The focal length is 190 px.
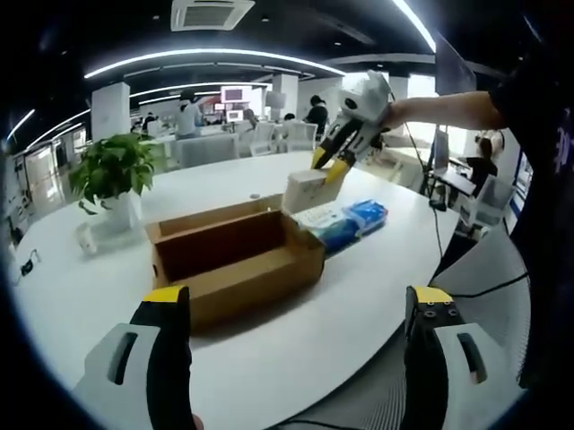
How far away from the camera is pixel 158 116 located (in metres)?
4.567

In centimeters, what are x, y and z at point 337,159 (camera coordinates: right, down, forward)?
(7.0, -7.9, 30.3)

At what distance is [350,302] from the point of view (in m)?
0.311

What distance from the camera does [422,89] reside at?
337.4 centimetres

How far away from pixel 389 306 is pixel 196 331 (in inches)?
13.65

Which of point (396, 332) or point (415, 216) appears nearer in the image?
point (396, 332)

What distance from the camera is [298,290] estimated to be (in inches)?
13.15

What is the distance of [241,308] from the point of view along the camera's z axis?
0.264m

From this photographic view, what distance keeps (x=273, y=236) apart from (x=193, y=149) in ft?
3.244

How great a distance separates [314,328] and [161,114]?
23.204 feet

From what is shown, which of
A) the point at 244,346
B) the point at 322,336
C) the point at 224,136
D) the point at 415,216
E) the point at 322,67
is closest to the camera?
the point at 244,346

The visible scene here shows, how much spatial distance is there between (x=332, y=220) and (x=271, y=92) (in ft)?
12.466

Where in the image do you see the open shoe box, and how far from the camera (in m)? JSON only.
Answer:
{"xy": [236, 260], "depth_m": 0.393}

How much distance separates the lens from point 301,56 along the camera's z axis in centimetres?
395.9

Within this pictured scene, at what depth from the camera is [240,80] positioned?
5642 millimetres

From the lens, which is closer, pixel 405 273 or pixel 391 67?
pixel 405 273

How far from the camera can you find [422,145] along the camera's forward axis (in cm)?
384.8

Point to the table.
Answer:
(269, 377)

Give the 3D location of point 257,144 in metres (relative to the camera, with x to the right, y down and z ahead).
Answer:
(-0.570, -0.958, 2.739)
